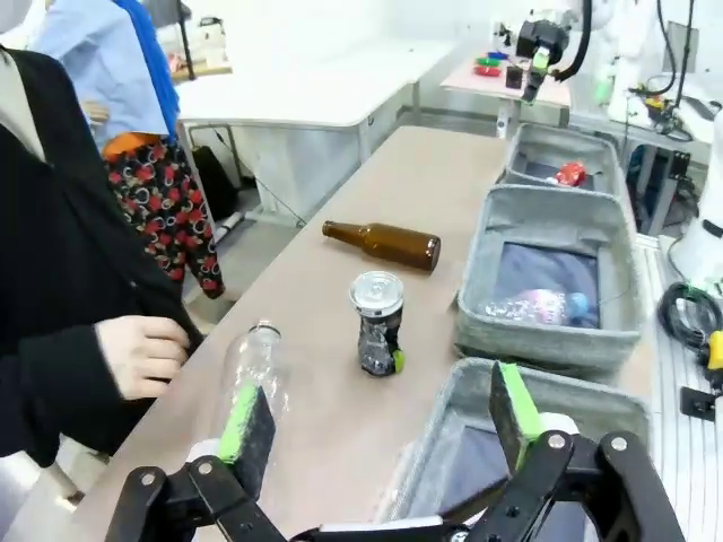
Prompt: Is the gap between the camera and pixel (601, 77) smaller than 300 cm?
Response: Yes

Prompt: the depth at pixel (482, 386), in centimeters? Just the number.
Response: 40.2

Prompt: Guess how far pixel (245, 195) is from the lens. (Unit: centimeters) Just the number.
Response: 250.1

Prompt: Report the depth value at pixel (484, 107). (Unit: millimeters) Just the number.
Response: 3079

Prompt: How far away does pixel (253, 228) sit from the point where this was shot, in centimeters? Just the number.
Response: 225.0

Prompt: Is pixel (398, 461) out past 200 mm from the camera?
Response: Yes

